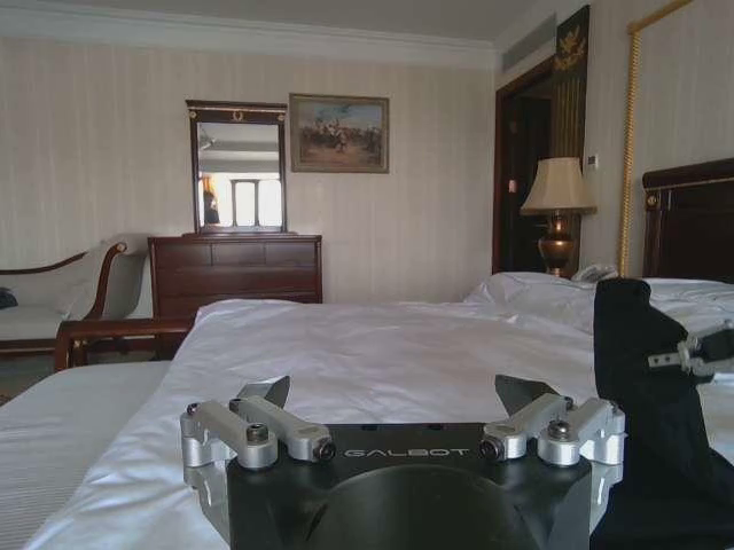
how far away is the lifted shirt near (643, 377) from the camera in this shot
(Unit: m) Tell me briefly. The lifted shirt near (643, 377) sits 0.42 meters from the camera.
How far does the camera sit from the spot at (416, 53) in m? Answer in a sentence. The distance from the camera to the spot at (416, 53) is 3.71 meters.
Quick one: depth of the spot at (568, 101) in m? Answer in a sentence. As far as I can tell, the spot at (568, 101) is 2.91 meters from the camera.
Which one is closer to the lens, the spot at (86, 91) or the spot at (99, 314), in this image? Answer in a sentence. In the depth comparison of the spot at (86, 91) and the spot at (99, 314), the closer one is the spot at (99, 314).
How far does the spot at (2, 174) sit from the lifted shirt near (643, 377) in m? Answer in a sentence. Going straight from the lifted shirt near (643, 377) to the spot at (2, 174) covers 4.05 meters.
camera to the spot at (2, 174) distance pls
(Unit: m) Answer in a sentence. The range from the camera to the spot at (2, 174) is 3.17 meters.
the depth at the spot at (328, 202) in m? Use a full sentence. The distance from the camera to the spot at (328, 202) comes out to 3.68 meters.
